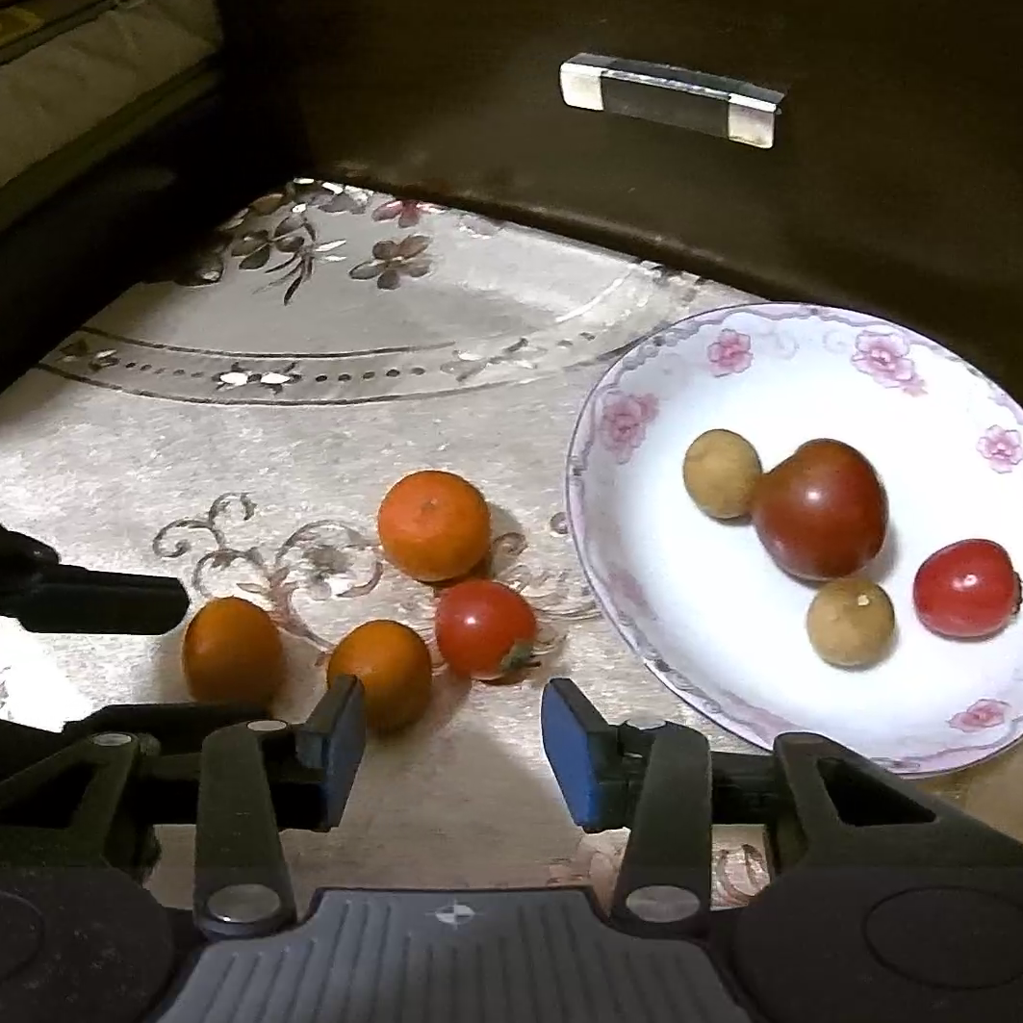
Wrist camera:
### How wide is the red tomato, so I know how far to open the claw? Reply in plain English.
It measures about 3.0 cm.

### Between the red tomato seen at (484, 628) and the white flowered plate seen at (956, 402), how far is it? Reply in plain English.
I get 19.7 cm.

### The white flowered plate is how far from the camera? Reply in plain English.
Around 21.9 cm.

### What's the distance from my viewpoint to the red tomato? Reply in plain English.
Roughly 19.6 cm.

